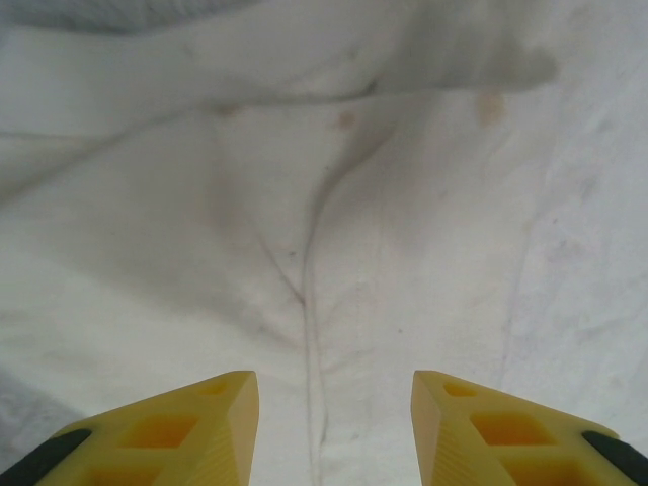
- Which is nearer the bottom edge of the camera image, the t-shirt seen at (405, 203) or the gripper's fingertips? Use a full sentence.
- The gripper's fingertips are nearer the bottom of the camera image than the t-shirt seen at (405, 203).
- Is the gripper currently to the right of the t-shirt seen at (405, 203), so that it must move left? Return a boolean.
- False
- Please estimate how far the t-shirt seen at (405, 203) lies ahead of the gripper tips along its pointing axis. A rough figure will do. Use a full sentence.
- In the gripper's forward direction, the gap from the tips to the t-shirt seen at (405, 203) measures 6 cm.
